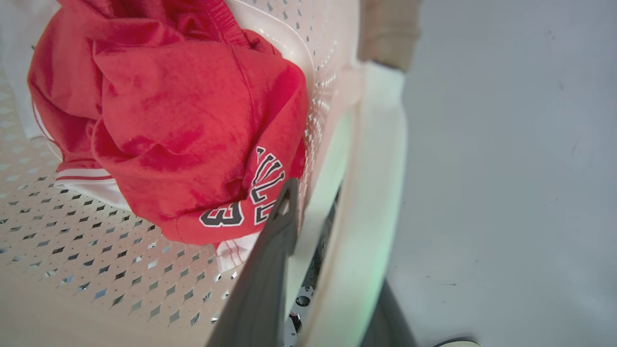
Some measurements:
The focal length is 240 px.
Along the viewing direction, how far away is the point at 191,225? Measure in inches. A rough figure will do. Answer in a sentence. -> The point at 191,225 lies at roughly 6 inches from the camera.
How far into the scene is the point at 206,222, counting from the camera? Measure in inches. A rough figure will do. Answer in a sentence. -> The point at 206,222 lies at roughly 6 inches from the camera.
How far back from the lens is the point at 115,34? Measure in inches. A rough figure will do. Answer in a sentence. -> The point at 115,34 lies at roughly 6 inches from the camera.
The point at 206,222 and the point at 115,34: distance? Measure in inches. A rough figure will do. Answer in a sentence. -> The distance of the point at 206,222 from the point at 115,34 is about 5 inches.
